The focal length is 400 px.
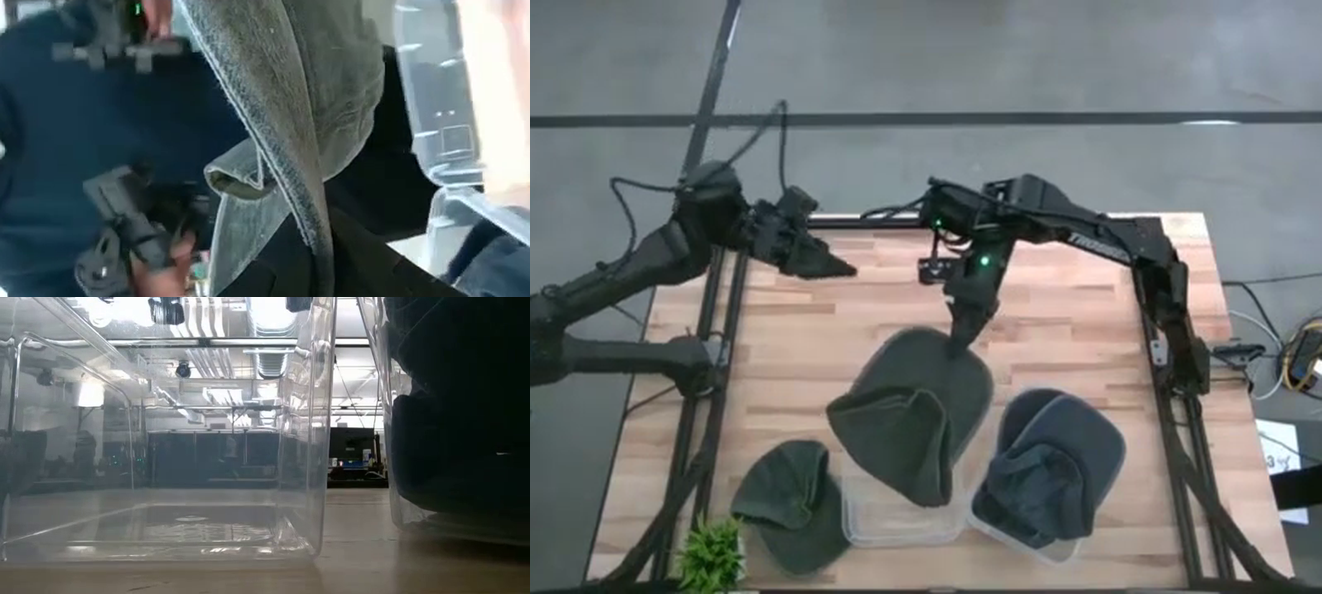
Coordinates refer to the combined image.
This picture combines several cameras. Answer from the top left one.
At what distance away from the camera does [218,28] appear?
0.078 m

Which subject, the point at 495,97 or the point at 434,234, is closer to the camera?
the point at 434,234

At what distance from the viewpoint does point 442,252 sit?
0.361 meters

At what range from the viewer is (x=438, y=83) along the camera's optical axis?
15.38 inches

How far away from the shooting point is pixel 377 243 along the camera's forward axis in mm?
80

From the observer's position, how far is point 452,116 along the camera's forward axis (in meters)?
0.394

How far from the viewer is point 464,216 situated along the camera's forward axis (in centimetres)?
35.1

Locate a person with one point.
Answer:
(80,128)

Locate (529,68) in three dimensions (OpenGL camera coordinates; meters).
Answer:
(0.284, 0.086, -0.411)

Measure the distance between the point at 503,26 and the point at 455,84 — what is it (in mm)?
105

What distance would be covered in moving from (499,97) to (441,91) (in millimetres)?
116

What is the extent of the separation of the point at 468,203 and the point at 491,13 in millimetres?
244

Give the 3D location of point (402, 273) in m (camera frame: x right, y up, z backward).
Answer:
(0.024, -0.022, -0.067)

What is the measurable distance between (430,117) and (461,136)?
48mm

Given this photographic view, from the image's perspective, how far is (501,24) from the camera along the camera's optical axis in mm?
435

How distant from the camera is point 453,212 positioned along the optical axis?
35.7 cm
